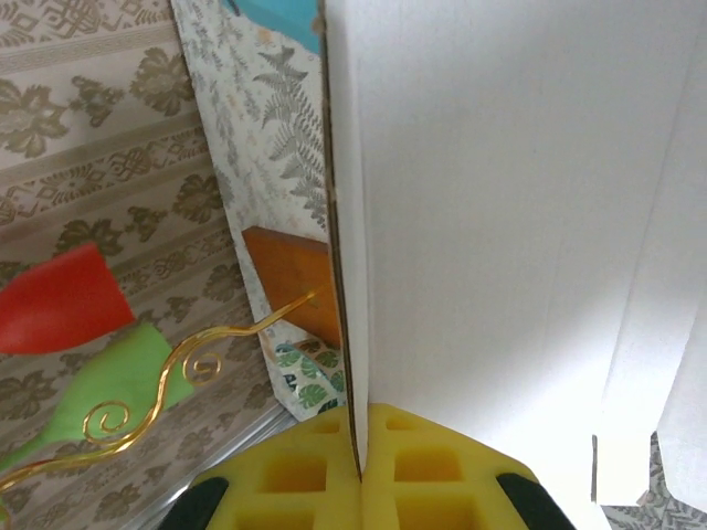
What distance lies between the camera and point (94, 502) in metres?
0.629

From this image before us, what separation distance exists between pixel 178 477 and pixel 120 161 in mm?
558

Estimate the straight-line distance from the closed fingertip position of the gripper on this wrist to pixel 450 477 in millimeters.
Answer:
27

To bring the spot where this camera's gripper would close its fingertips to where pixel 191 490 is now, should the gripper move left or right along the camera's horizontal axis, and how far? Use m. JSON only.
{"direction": "left", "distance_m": 0.025}

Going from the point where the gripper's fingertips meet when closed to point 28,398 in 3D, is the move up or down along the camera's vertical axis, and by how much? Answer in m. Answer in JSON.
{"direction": "down", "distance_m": 0.118}

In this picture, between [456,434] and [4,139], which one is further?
[4,139]

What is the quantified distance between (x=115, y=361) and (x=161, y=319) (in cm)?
21.0

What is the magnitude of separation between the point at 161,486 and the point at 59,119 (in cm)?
60.2

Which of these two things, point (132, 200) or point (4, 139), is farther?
point (132, 200)

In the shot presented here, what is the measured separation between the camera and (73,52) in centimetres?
38.6

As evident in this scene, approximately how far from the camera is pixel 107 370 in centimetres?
37.0

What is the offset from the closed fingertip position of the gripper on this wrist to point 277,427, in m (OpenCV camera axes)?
(-0.154, 0.281, 0.742)

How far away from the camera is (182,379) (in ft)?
1.273

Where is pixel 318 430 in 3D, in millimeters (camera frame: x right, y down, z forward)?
(-7, 31, 79)

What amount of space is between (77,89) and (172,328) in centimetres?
32.1

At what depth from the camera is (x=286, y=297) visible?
499 mm

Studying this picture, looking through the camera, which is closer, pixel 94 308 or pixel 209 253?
pixel 94 308

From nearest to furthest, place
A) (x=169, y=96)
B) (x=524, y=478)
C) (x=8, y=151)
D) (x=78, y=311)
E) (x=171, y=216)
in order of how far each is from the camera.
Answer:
(x=524, y=478)
(x=78, y=311)
(x=8, y=151)
(x=169, y=96)
(x=171, y=216)

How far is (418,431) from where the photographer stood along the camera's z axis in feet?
0.255

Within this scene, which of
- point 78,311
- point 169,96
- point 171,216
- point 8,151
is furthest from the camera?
point 171,216

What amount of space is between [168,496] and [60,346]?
1.612 ft

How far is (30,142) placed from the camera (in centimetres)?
39.2

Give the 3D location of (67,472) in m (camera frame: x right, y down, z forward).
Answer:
(-0.389, 0.279, 0.574)

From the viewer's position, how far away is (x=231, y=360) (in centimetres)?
70.9

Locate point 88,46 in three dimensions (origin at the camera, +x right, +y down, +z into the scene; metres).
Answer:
(-0.246, -0.200, 0.392)

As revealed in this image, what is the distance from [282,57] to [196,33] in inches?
5.14

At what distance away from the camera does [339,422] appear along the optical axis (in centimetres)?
8.3
